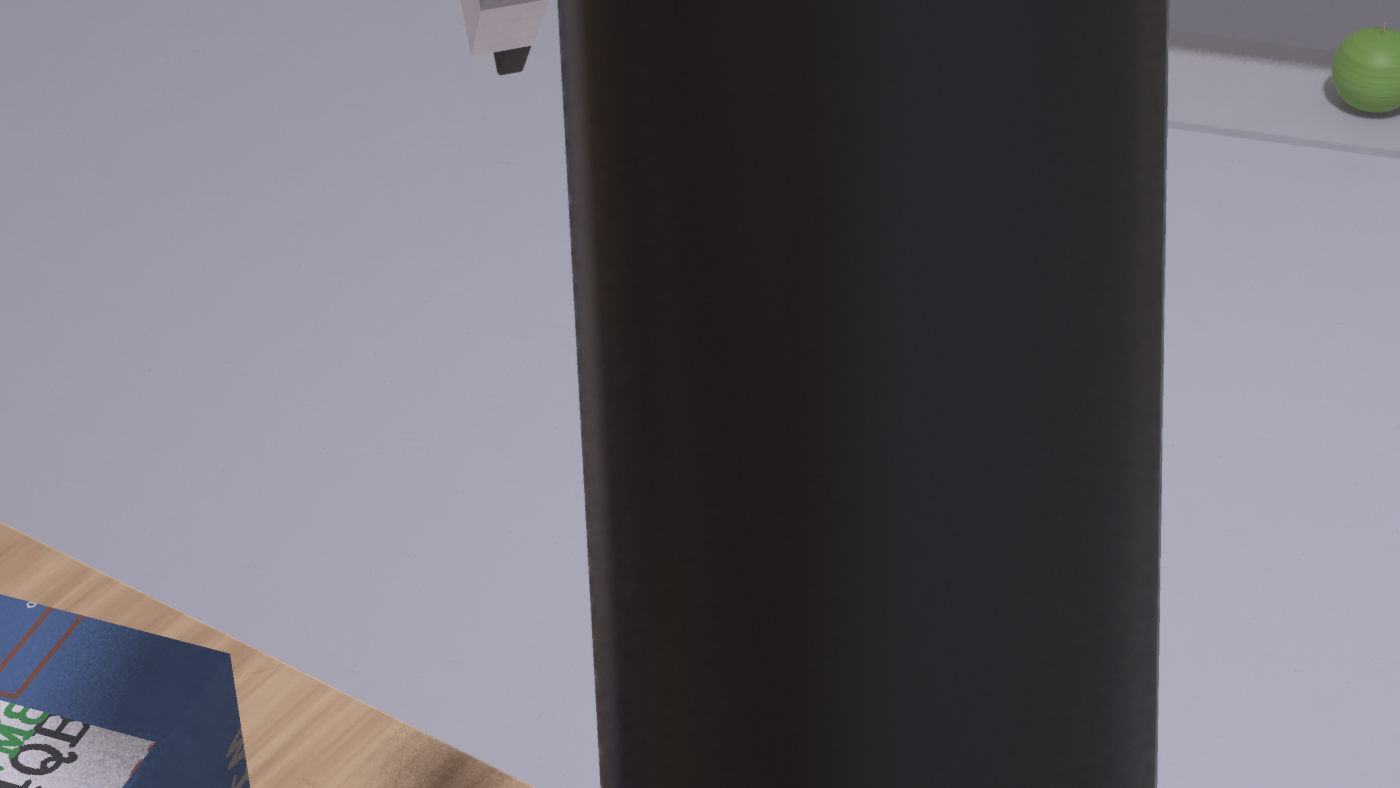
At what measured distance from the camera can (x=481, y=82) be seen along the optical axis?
7.757ft

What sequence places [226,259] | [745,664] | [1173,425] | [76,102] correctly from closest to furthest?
[745,664] < [1173,425] < [226,259] < [76,102]

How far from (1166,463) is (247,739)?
4.284ft

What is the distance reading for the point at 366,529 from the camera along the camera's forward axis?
6.138 feet

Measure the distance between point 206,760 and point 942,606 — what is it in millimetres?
227

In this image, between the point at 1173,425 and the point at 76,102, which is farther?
the point at 76,102

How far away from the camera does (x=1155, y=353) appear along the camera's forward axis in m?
0.309

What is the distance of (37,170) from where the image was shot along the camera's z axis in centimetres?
225.1

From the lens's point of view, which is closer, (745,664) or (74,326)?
(745,664)

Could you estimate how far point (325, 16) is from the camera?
96.92 inches

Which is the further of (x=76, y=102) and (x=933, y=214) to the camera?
(x=76, y=102)

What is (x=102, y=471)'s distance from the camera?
1.925 meters

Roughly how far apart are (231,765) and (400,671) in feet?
4.155

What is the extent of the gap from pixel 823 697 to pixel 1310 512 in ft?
5.361

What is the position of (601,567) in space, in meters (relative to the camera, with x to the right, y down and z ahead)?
(-0.012, 0.021, 0.324)

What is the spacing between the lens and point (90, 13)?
8.099 feet

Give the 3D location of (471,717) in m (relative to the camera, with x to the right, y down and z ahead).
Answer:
(-0.148, 0.209, 1.719)

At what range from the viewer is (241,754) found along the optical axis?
50.1 cm

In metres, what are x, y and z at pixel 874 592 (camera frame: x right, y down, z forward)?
(0.019, 0.022, 0.297)

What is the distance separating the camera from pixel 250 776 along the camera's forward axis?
2.270ft

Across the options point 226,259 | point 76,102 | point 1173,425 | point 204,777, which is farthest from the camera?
point 76,102

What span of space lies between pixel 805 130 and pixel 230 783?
0.851 ft

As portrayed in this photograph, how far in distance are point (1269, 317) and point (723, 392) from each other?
183.0 cm
